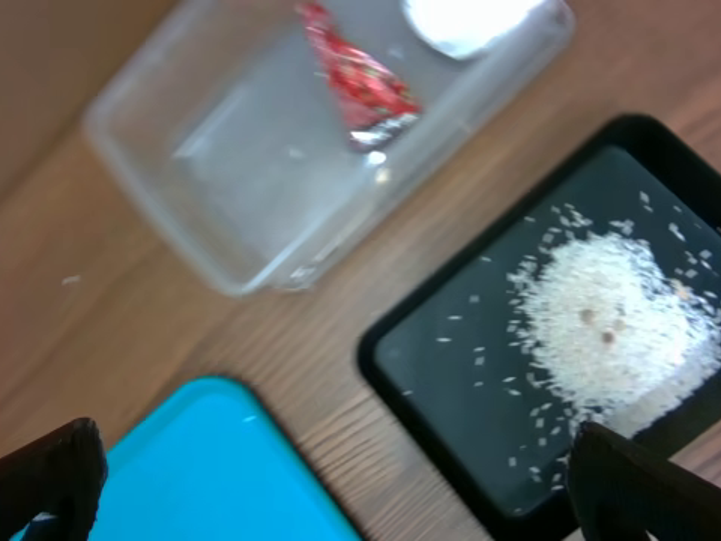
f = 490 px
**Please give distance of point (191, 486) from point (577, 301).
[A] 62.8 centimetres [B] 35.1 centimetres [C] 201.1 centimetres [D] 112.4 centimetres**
[B] 35.1 centimetres

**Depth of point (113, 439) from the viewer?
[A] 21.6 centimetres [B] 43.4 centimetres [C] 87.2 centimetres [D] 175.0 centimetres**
[B] 43.4 centimetres

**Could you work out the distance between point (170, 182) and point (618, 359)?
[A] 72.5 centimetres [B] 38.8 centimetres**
[B] 38.8 centimetres

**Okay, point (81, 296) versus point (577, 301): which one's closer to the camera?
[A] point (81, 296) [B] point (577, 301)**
[B] point (577, 301)

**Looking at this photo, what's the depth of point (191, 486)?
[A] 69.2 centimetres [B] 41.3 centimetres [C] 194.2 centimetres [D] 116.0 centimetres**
[B] 41.3 centimetres

